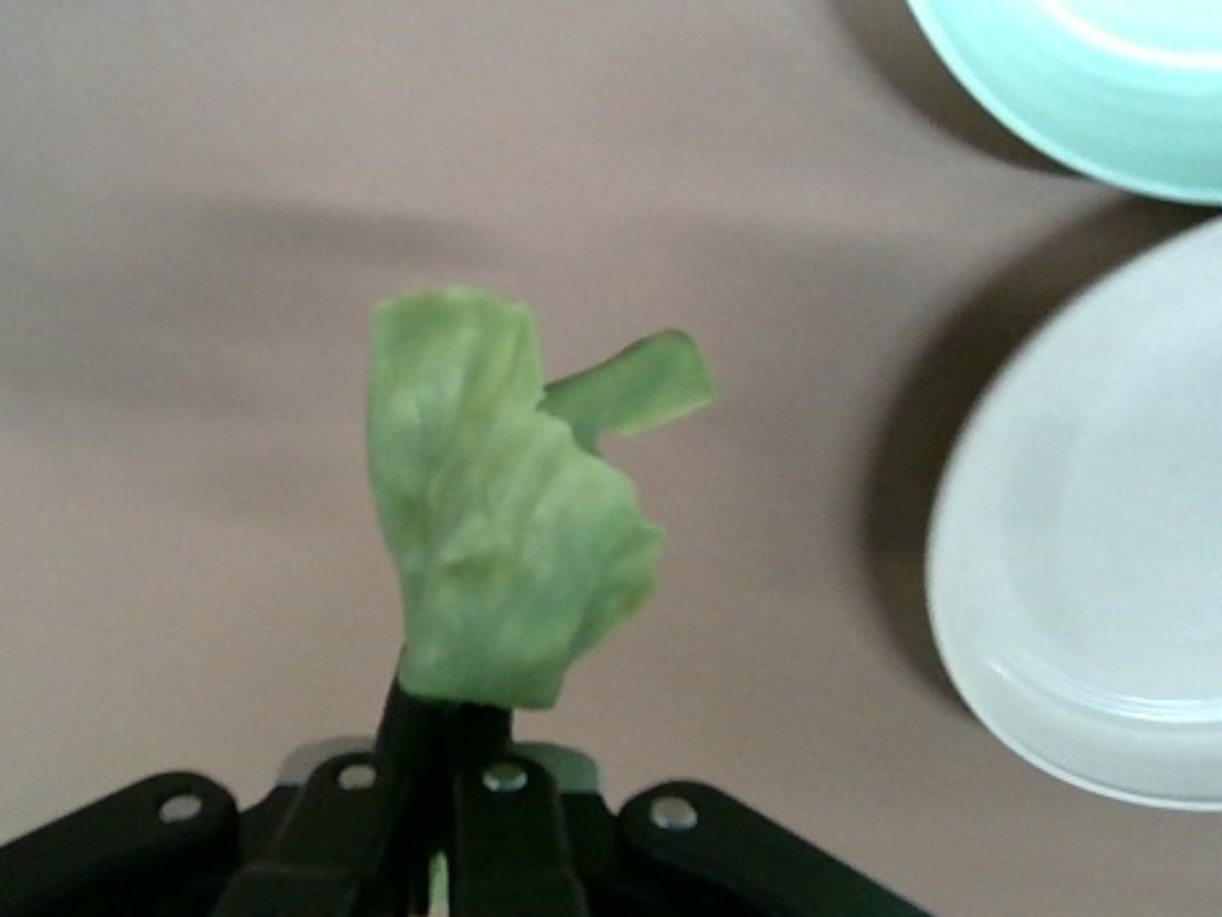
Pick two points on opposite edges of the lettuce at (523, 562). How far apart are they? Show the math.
True size ≈ 5.1 cm
Opposite edges: (511, 710), (541, 356)
Apparent size = sqrt((541 - 511)^2 + (710 - 356)^2) = 355 px
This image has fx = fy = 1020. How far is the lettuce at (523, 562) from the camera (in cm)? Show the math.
Distance = focal length * true size / apparent size = 1020 * 5.1 / 355 = 14.7 cm
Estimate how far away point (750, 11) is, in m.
0.26
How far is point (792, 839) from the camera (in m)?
0.11
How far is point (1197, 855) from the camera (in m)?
0.35
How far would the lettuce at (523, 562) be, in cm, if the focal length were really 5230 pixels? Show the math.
Distance = focal length * true size / apparent size = 5230 * 5.1 / 355 = 75.1 cm
